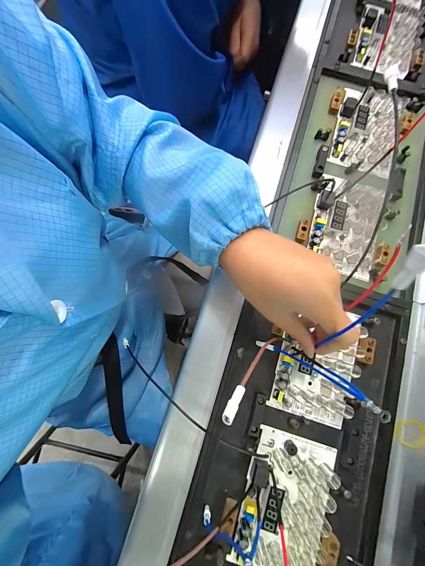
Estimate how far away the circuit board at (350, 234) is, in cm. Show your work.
Opposite edges: (361, 182), (344, 275)
Real size ≈ 12.5 cm
Size in the image = √((361 − 344)² + (275 − 182)²) = 95 px
Focal length ≈ 240 px
Depth = focal length × real size / size in the image = 240 × 12.5 / 95 = 31.6 cm
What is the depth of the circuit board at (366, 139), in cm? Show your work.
Opposite edges: (377, 90), (357, 171)
Real size ≈ 12.2 cm
Size in the image = √((377 − 357)² + (171 − 90)²) = 83 px
Depth = focal length × real size / size in the image = 240 × 12.2 / 83 = 35.3 cm
